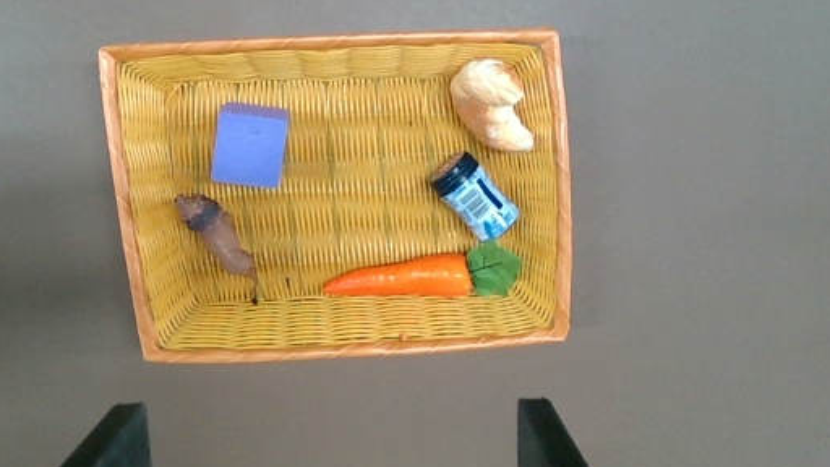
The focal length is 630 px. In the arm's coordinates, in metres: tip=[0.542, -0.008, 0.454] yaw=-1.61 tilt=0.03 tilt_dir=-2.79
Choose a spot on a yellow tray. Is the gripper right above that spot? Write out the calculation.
Yellow tray: at (132, 195)
Where the gripper would land: (354, 174)
Offset right in the image: about -0.192 m
Offset up in the image: about -0.007 m
Image right, in the arm's axes = (cos(yaw), sin(yaw)) = (cos(-1.61), sin(-1.61)) = (-0.039, -0.999)
Image up, in the arm's axes = (-sin(yaw), cos(yaw)) = (0.999, -0.039)
Move = offset right * image right + offset up * image up = -0.192 * (-0.039, -0.999) + (-0.007) * (0.999, -0.039) = (0.000, 0.192) m
Target = tip + move = (0.542, -0.008) + (0.000, 0.192) = (0.542, 0.184) m
Length of the move = sqrt(0.000^2 + 0.192^2) = 0.192 m
Lined up (within 0.02 m)? 0.192 >= 0.02, so no
